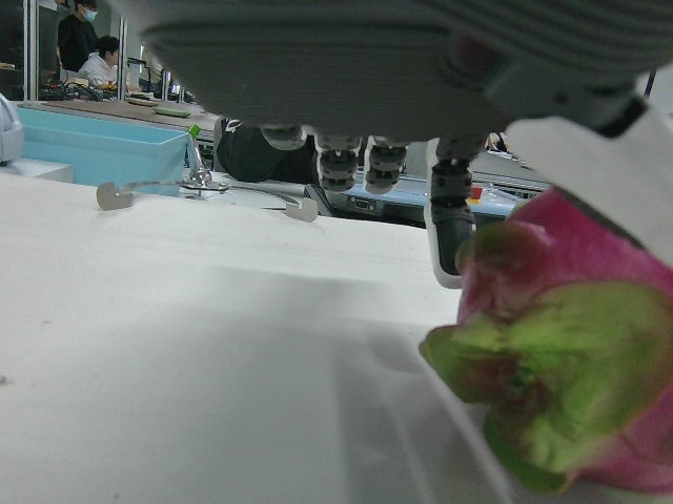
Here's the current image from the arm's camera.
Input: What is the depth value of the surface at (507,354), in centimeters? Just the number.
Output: 11.6
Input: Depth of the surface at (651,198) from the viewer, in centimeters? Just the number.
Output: 7.2
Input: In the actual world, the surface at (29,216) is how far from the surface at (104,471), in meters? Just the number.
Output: 0.245
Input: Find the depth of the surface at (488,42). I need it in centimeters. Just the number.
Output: 6.2
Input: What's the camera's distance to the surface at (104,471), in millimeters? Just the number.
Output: 110
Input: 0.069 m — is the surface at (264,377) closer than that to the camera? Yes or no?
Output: no
